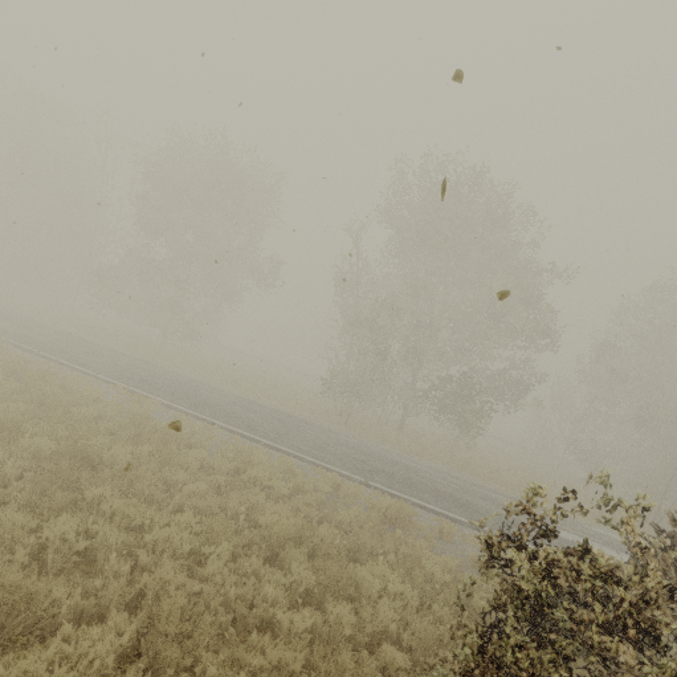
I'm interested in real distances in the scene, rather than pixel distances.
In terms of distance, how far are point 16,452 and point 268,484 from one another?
16.1ft

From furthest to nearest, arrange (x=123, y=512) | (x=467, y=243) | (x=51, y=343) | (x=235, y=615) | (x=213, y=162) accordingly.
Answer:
1. (x=213, y=162)
2. (x=467, y=243)
3. (x=51, y=343)
4. (x=123, y=512)
5. (x=235, y=615)

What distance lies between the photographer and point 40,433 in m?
8.01

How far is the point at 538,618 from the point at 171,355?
2821cm

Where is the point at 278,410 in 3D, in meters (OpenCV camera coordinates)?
(-2.96, 3.59, 20.56)

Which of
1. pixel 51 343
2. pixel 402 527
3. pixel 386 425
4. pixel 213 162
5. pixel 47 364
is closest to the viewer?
pixel 402 527

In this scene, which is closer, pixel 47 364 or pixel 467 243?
pixel 47 364

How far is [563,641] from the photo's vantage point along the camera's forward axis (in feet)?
9.72

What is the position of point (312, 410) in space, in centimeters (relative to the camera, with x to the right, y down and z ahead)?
(-158, 428, 2458)

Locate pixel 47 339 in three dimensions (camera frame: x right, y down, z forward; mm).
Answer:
(-13165, 116, 18644)

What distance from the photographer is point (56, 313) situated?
30.6 metres

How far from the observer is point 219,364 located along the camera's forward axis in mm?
31128

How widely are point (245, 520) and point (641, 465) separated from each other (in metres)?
24.5

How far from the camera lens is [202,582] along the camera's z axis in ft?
18.8

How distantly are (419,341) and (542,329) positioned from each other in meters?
6.37

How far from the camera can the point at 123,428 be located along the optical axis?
33.2 ft

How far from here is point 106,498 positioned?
658 centimetres

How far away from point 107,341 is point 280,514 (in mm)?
22957

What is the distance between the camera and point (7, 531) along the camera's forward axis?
4896 mm

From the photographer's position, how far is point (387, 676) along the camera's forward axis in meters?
5.01

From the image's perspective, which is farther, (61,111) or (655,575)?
(61,111)

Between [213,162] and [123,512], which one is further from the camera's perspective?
[213,162]
